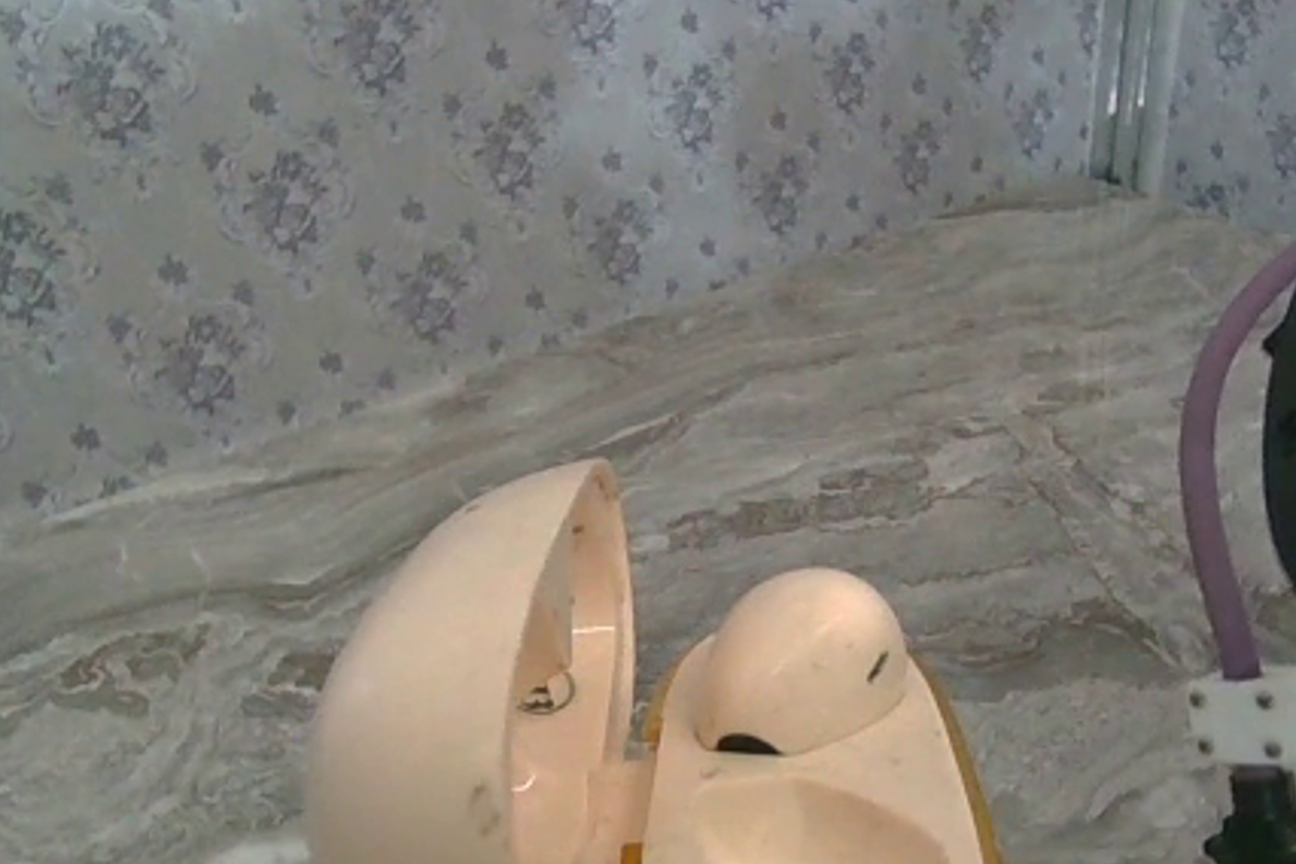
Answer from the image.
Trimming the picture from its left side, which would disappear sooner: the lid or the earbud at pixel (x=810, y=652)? the lid
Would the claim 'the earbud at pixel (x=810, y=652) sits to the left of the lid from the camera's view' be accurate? no
